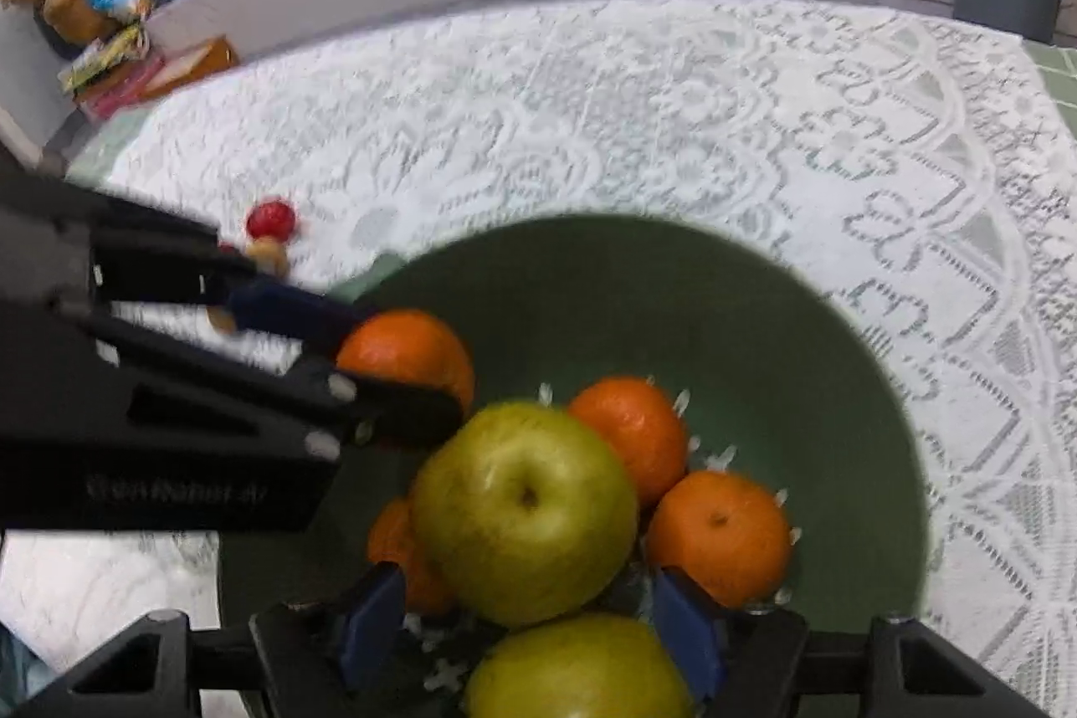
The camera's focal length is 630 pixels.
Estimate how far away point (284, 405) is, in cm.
12.1
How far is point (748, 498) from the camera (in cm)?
18.7
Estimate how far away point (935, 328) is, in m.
0.23
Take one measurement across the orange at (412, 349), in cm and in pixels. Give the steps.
Real size ≈ 3.9 cm
Edges: (354, 331), (472, 369)
Size in the image = √((472 - 354)² + (369 - 331)²) = 124 px
